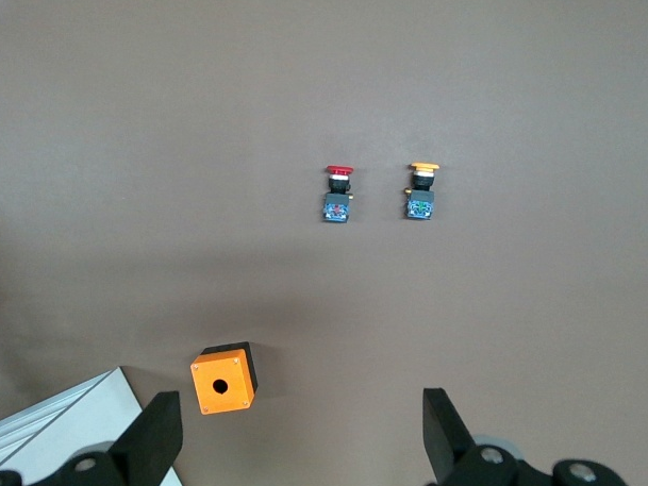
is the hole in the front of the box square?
no, it's round
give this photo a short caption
small objects on a plain grey surface
From this vantage point, how far off is the orange box at pixel 222,379?
579 millimeters
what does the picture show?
a plain greyish surface with two small blue and black parts, an orange and black box, a white object in the corner and dark gripper fingers at the bottom edge.
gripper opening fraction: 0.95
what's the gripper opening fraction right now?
0.95
